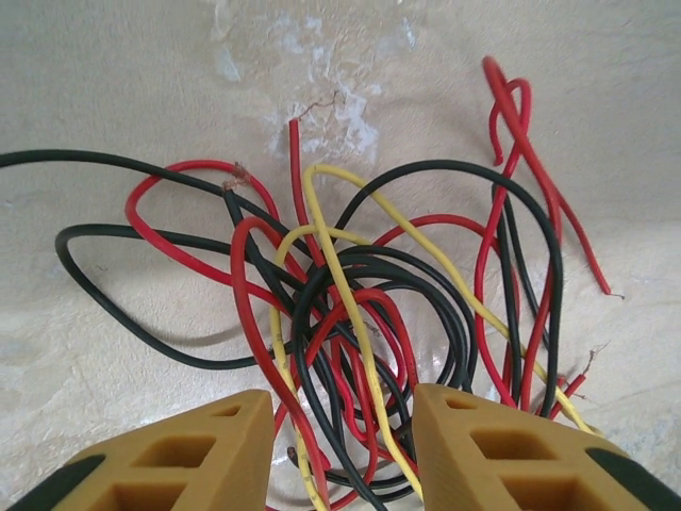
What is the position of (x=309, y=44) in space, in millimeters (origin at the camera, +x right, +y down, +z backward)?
(-10, -75, -149)

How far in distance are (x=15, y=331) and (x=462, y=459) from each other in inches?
5.63

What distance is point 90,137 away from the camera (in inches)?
5.23

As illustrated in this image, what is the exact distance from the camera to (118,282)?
0.141 metres

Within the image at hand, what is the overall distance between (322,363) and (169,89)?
10.7 cm

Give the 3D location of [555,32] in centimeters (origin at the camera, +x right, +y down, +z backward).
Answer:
(9.5, -9.5, -17.7)

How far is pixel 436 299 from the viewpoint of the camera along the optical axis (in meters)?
0.147

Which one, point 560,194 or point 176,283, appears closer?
point 176,283

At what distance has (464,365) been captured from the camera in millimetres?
162

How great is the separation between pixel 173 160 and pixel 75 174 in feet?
0.101

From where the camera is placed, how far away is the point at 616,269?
0.671 feet

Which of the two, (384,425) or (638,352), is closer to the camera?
(384,425)

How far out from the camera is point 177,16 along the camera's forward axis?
13.6cm

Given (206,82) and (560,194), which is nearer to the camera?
(206,82)

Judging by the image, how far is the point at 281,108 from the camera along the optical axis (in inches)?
5.86

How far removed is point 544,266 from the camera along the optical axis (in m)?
0.192

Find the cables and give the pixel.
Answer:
(362,309)

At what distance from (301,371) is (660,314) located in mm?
203
